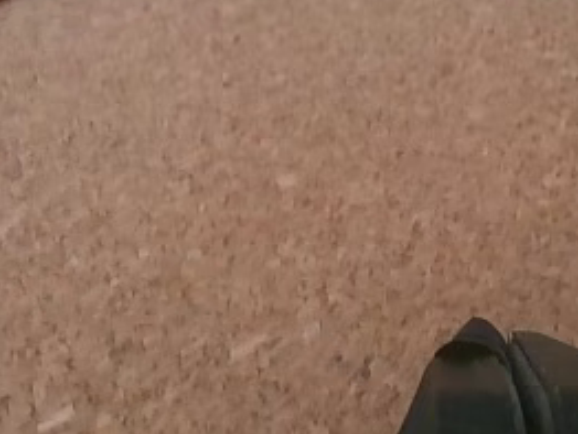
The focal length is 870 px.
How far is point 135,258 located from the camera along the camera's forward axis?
0.450 ft

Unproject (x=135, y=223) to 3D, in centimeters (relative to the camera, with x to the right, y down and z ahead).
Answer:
(-2.4, 0.1, 14.4)

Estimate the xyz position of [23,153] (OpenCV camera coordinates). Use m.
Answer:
(-0.046, -0.011, 0.163)

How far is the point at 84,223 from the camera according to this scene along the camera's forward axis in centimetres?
14.5

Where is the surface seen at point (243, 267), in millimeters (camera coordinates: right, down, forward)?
(-6, 8, 132)

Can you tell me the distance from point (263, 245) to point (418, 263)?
24 mm

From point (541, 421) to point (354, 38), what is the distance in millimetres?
120

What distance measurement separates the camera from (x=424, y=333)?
0.118 meters

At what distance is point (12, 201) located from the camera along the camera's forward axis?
0.152 meters

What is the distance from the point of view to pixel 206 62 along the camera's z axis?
0.589 feet

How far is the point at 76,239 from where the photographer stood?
142 millimetres

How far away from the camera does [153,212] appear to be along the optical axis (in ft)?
0.476

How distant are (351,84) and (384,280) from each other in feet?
0.176

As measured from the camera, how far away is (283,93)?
0.552 ft

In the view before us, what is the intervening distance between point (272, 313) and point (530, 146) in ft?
0.184

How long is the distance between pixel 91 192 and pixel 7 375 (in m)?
0.039

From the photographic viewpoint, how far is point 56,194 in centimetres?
15.2
